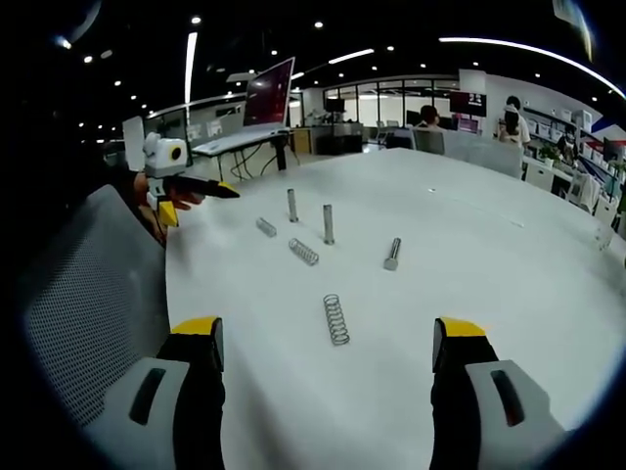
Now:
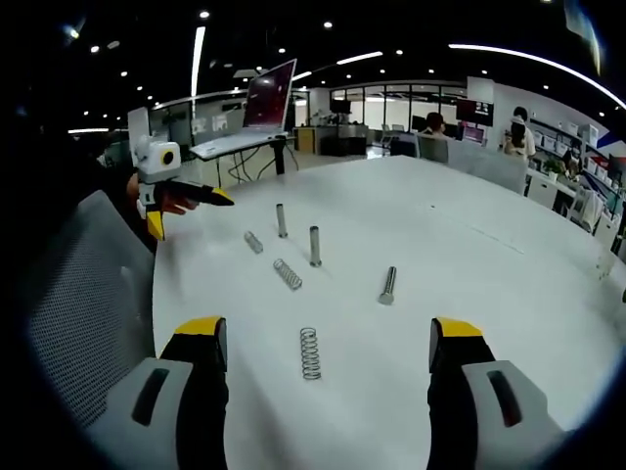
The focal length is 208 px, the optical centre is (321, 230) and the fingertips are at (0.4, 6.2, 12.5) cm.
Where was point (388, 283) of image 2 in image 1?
[392, 252]
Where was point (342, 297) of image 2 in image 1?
[358, 268]
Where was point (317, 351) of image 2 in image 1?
[342, 316]
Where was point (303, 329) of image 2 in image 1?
[326, 296]
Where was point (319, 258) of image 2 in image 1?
[332, 237]
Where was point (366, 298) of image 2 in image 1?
[374, 266]
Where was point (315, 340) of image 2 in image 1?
[339, 306]
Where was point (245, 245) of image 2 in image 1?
[258, 230]
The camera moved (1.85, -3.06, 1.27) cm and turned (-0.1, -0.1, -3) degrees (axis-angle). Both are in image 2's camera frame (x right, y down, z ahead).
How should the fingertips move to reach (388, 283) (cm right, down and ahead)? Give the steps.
Same point in image 1: (392, 252)
Lens distortion: too large to triangulate
Estimated depth ≈ 23.8 cm
Right of the camera ≈ 8.1 cm
Down from the camera ≈ 6.5 cm
From the fingertips = (right, down, depth) − fingertips = (8.1, 6.5, 23.8) − (0.4, 6.2, 12.5) = (7.7, 0.3, 11.3) cm
Is that point where the fingertips would close? no
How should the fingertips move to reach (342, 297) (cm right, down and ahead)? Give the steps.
Same point in image 1: (358, 268)
Lens distortion: too large to triangulate
Estimated depth ≈ 23.3 cm
Right of the camera ≈ 2.5 cm
Down from the camera ≈ 7.8 cm
From the fingertips = (right, down, depth) − fingertips = (2.5, 7.8, 23.3) − (0.4, 6.2, 12.5) = (2.1, 1.6, 10.8) cm
Is that point where the fingertips would close? no
